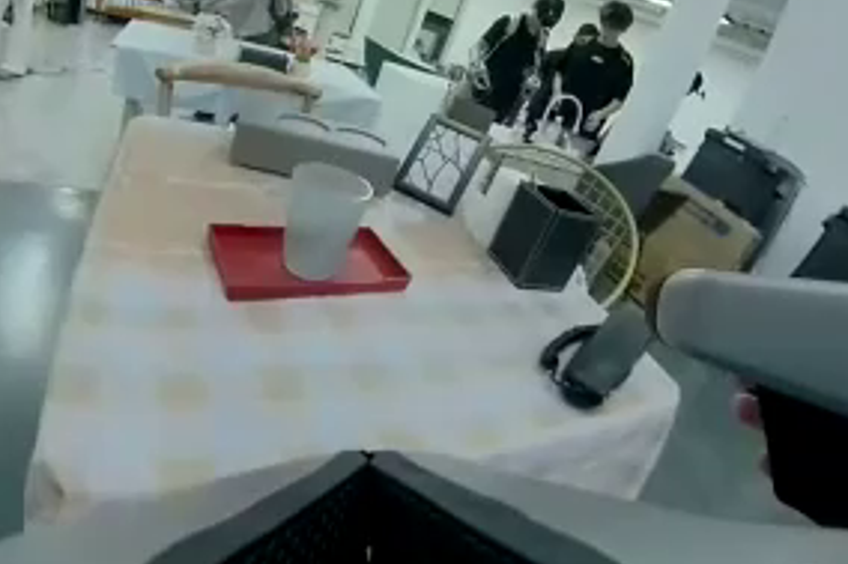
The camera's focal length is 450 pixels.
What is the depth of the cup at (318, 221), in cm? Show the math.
Physical span ≈ 6.7 cm
Endpoints: (287, 209), (354, 236)
Apparent span = √((354 - 287)² + (236 - 209)²) = 72 px
Depth = focal length × physical span / apparent span = 450 × 6.7 / 72 = 41.9 cm
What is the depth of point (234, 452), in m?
0.257
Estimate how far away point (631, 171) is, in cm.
141.6
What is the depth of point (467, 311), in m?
0.477
